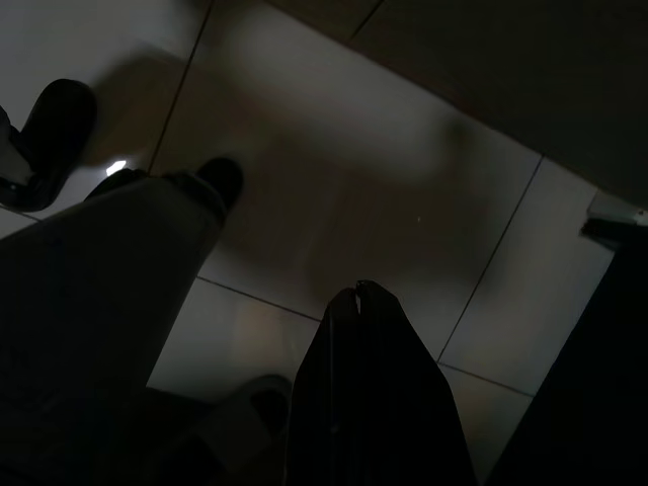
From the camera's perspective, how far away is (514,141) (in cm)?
62.6

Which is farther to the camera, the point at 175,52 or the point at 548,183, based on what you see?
the point at 548,183

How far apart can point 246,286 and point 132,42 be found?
366 mm

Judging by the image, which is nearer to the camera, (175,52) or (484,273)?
(175,52)

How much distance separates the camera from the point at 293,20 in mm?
548

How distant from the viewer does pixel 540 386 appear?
760 millimetres

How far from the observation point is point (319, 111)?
583 mm

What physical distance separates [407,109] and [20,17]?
0.514m

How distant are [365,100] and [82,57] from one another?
14.89 inches

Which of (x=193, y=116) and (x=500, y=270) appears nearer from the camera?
(x=193, y=116)

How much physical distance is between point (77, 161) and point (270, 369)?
16.46 inches

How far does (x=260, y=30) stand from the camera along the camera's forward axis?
1.808 ft

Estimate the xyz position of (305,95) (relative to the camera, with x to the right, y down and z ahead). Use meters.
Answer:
(-0.026, -0.193, 0.576)

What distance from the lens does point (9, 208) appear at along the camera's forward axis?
0.558m

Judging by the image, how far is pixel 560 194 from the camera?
675 millimetres

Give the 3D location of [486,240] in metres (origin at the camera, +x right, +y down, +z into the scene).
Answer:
(0.268, 0.012, 0.674)

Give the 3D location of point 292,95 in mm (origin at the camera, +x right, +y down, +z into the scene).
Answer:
(-45, -192, 574)

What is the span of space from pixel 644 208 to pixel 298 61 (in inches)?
21.82

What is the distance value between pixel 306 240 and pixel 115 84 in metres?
0.335

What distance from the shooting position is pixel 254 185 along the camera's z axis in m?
0.596

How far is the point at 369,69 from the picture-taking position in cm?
57.5
